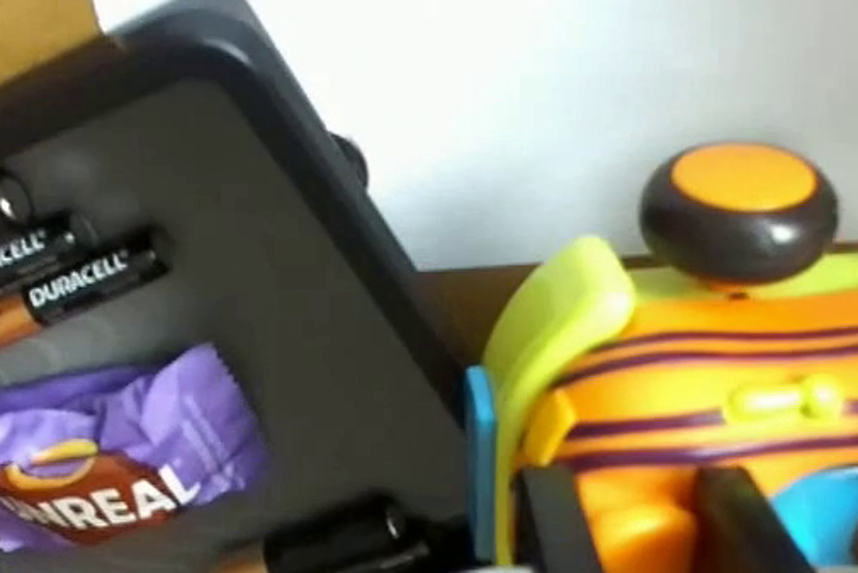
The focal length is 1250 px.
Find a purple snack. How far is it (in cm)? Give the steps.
Location: (82, 453)
Edges: (70, 374), (110, 539)
Size in the image = √((110 − 70)² + (539 − 374)²) = 170 px
Actual size ≈ 3.7 cm
Distance = focal length × actual size / size in the image = 1250 × 3.7 / 170 = 27.2 cm
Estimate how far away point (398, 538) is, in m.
0.292
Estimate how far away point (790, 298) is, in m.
0.178
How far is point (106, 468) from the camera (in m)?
0.254
